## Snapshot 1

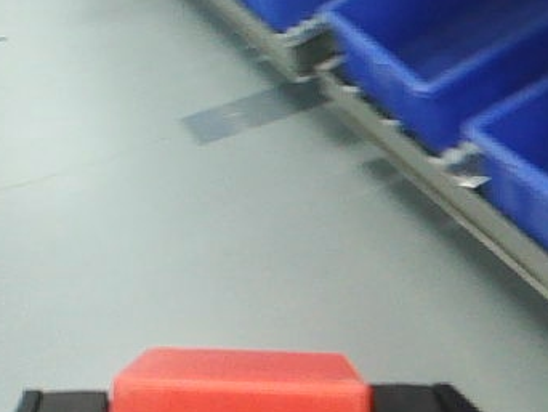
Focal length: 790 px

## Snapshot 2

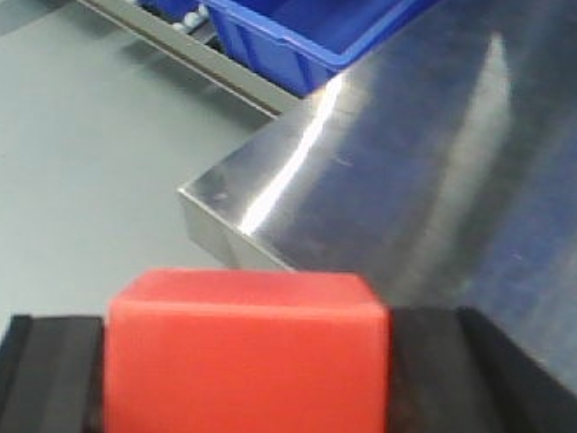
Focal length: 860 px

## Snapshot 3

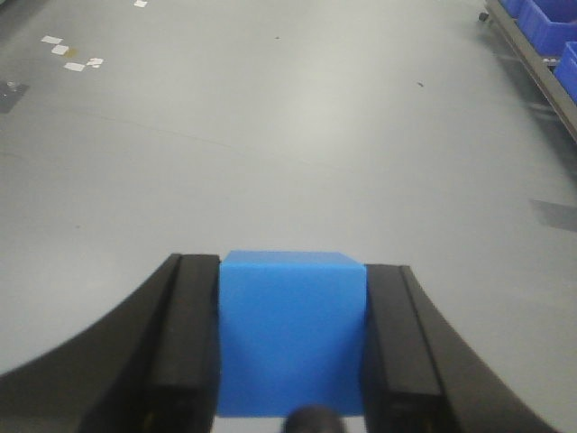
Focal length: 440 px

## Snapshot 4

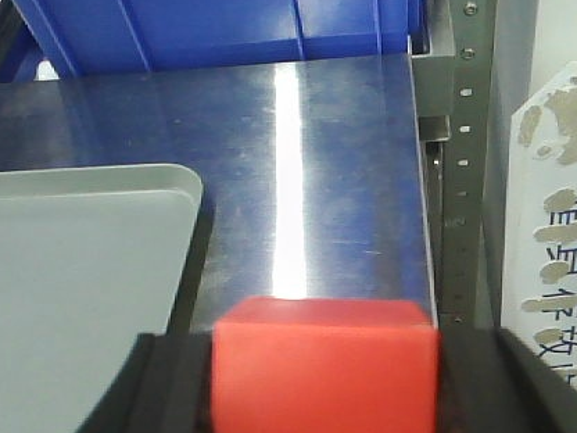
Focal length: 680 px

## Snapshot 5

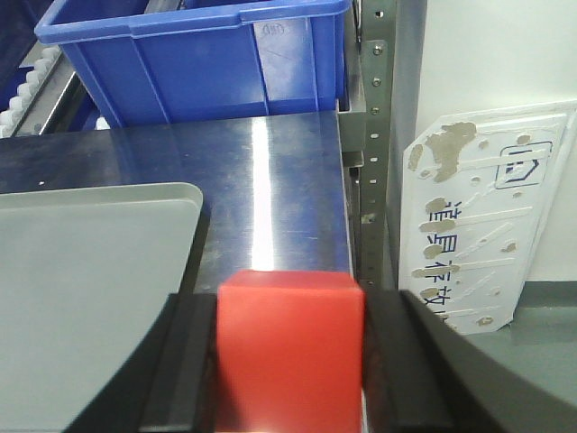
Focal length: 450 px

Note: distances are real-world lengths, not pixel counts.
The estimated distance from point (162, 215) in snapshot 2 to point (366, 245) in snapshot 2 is 1.06 meters.
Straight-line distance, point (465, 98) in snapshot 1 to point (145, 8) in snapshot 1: 1.28 meters.
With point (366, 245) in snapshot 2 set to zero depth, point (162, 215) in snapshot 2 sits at 1.03 meters.
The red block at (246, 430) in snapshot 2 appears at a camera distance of 0.10 meters.
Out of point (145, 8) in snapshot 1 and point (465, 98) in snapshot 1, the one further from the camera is point (145, 8) in snapshot 1.
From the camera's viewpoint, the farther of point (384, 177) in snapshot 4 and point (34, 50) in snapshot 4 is point (34, 50) in snapshot 4.
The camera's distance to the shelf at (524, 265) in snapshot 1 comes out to 1.21 meters.
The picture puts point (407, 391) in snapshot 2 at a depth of 0.10 meters.
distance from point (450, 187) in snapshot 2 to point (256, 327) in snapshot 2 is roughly 0.33 meters
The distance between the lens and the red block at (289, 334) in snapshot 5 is 0.10 meters.
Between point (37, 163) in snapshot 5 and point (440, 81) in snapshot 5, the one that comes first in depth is point (37, 163) in snapshot 5.
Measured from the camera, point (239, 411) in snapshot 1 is 0.10 meters away.
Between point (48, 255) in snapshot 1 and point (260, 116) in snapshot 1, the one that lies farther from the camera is point (260, 116) in snapshot 1.
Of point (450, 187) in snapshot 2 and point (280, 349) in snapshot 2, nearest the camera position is point (280, 349) in snapshot 2.
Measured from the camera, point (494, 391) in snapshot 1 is 1.22 meters away.
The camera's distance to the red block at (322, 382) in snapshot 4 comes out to 0.10 meters.
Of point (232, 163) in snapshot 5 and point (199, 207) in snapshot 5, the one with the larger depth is point (232, 163) in snapshot 5.
